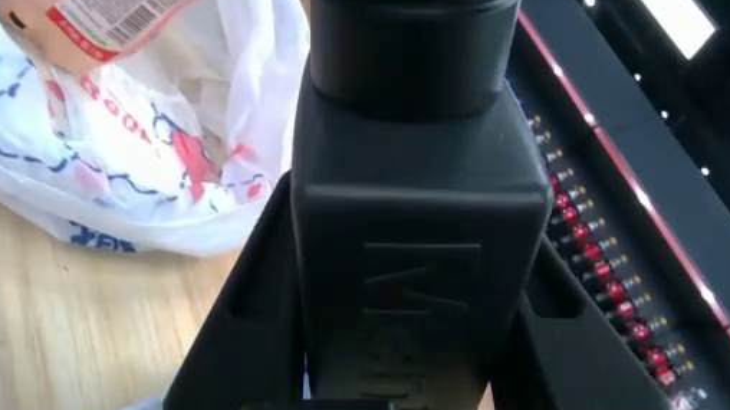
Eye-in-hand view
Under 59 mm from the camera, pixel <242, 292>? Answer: No.
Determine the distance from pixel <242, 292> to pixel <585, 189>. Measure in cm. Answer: 233.3
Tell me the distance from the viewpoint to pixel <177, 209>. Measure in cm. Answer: 19.9
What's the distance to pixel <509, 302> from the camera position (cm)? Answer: 7.2
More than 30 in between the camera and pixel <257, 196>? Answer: No.
